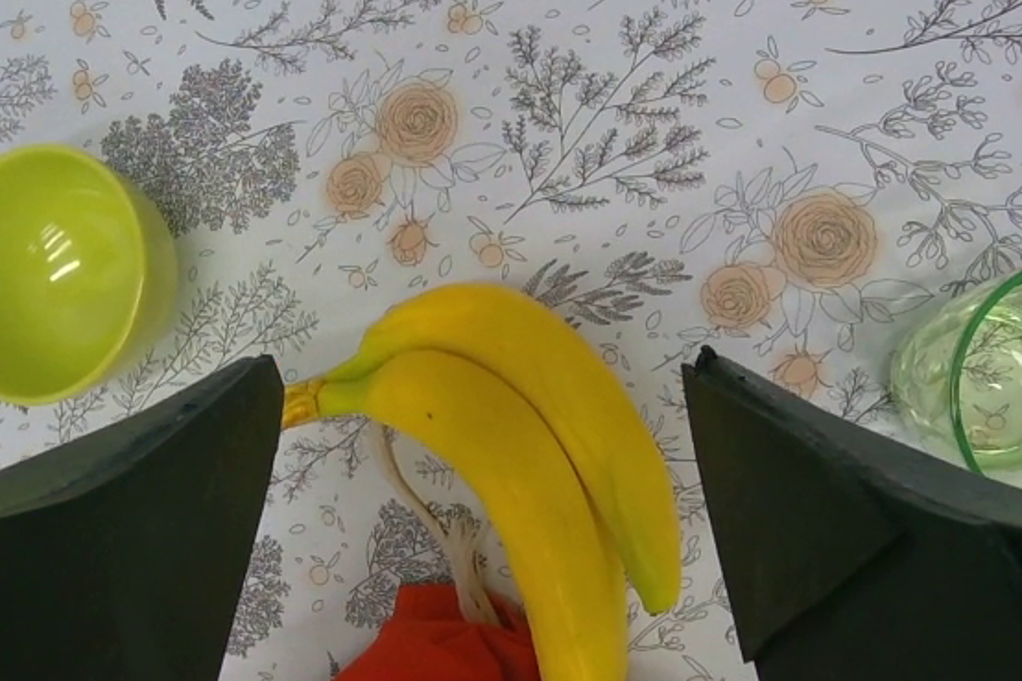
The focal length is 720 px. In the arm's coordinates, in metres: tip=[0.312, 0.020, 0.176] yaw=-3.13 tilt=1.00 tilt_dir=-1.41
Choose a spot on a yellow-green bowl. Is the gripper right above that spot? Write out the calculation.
Yellow-green bowl: pixel (54, 257)
Going straight down, the gripper lands at: (555, 370)
Gap right in the picture ≈ -0.243 m
Gap up in the picture ≈ 0.054 m
Picture right, in the arm's axes = (cos(yaw), sin(yaw)) = (cos(-3.13), sin(-3.13)) = (-1.000, -0.012)
Picture up, in the arm's axes = (-sin(yaw), cos(yaw)) = (0.012, -1.000)
Move = gap right × picture right + gap up × picture up = -0.243 × (-1.000, -0.012) + 0.054 × (0.012, -1.000) = (0.244, -0.051) m
Goal = tip + move = (0.312, 0.020) + (0.244, -0.051) = (0.556, -0.031) m
Length of the move = √(0.244² + (-0.051)²) = 0.249 m
Lined up (within 0.02 m)? 0.249 ≥ 0.02, so no
